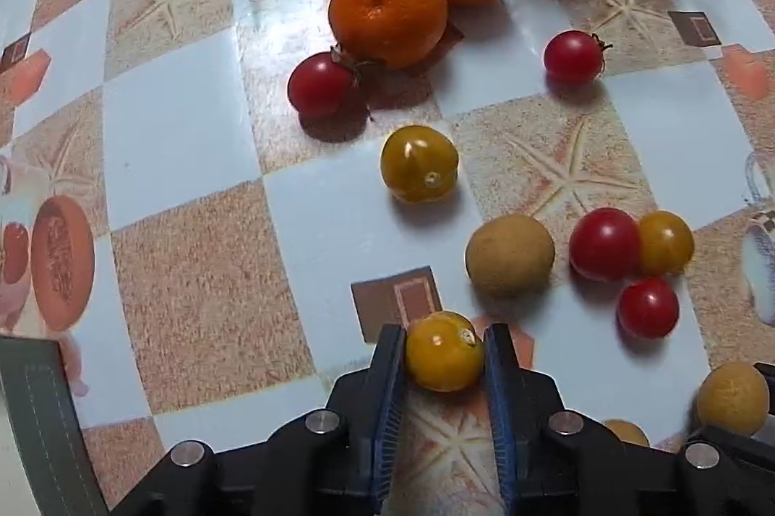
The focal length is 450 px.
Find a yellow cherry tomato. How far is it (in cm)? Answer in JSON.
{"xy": [419, 161], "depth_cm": 12.4}
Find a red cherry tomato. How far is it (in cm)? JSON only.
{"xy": [604, 242], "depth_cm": 12.4}
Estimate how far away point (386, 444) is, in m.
0.081
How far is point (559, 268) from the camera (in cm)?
14.1
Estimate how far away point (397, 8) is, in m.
0.123
